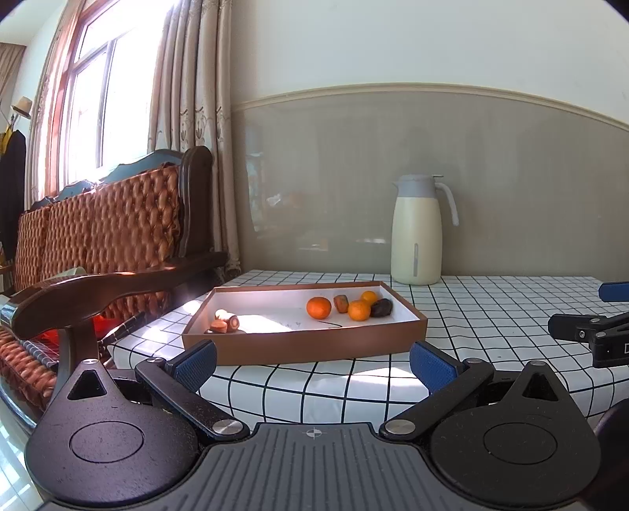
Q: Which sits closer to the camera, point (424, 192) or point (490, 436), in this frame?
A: point (490, 436)
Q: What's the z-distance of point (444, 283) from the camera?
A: 712 millimeters
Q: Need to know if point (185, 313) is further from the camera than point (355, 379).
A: yes
